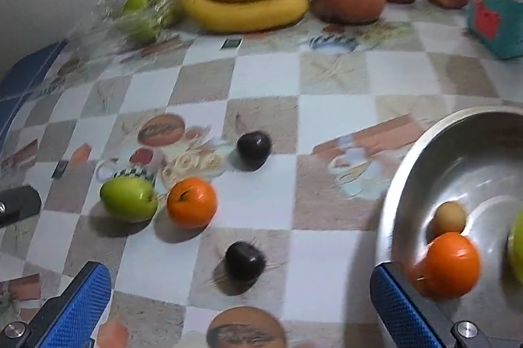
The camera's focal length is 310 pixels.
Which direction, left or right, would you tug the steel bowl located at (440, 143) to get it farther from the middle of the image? right
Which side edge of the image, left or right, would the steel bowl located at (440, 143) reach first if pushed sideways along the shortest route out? right
